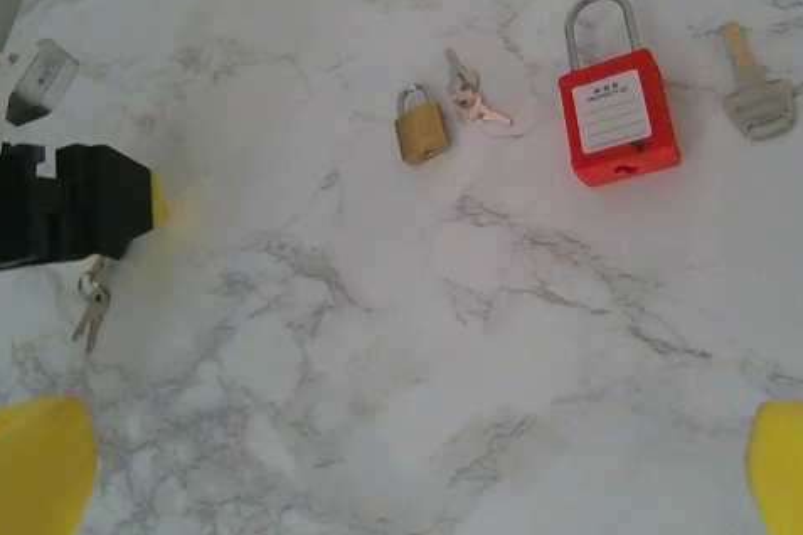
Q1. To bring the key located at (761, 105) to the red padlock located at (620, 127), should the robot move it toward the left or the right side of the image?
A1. left

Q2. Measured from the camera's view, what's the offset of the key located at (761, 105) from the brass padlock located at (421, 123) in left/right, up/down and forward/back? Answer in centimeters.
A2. right by 12.8, up by 0.1 and back by 7.3

